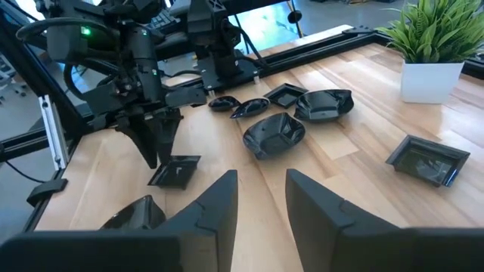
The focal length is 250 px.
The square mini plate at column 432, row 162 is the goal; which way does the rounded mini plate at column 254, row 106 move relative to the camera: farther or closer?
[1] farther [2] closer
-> [2]
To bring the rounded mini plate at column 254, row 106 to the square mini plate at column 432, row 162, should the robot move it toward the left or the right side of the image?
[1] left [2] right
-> [2]
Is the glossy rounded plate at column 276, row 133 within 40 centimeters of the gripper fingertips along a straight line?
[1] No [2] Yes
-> [2]
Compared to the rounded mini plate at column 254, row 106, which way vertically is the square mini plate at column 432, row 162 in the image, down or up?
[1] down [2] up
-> [1]
